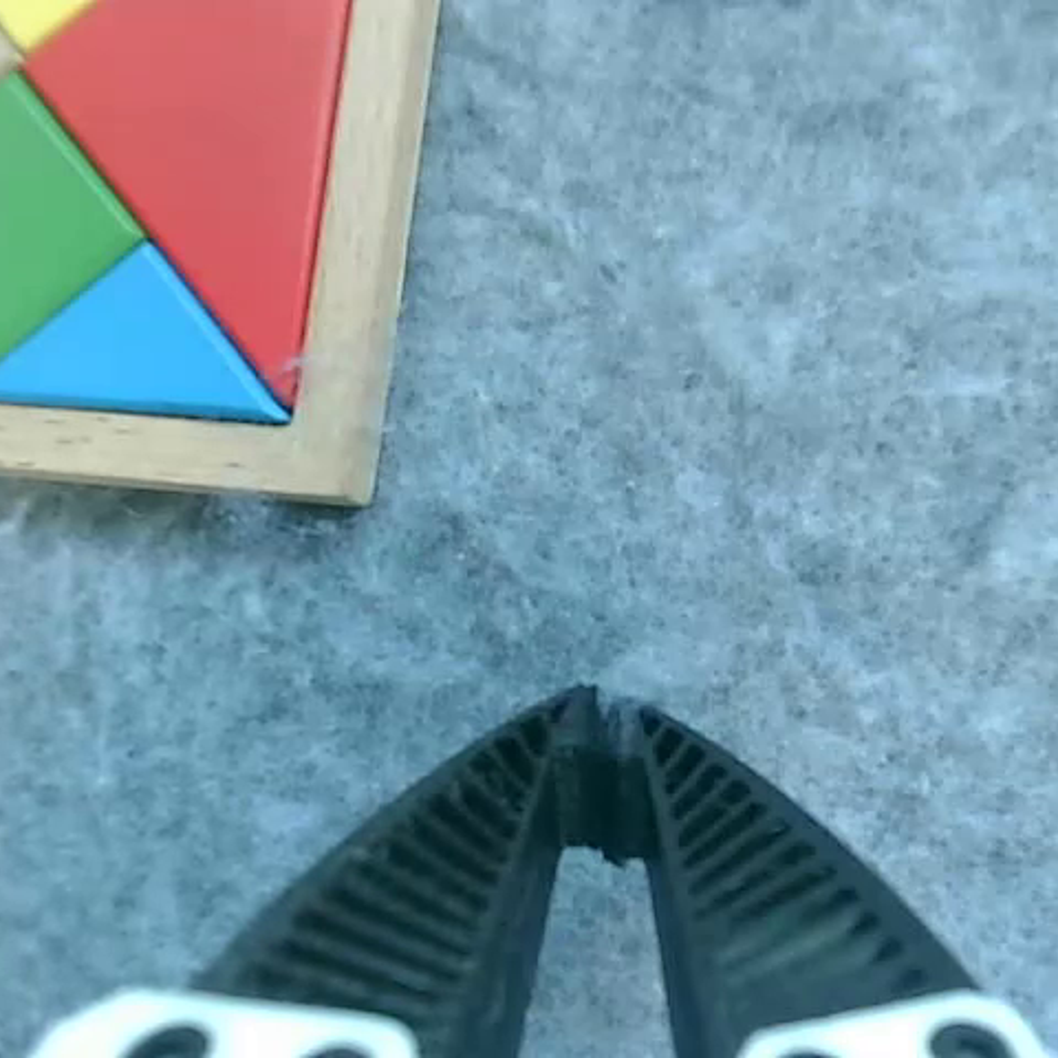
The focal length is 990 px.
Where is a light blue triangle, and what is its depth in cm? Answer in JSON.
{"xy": [131, 347], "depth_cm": 13.7}
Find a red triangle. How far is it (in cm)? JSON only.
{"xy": [195, 100], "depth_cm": 14.2}
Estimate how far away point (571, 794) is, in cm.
11.0
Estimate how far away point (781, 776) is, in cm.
13.3
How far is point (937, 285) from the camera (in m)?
0.139
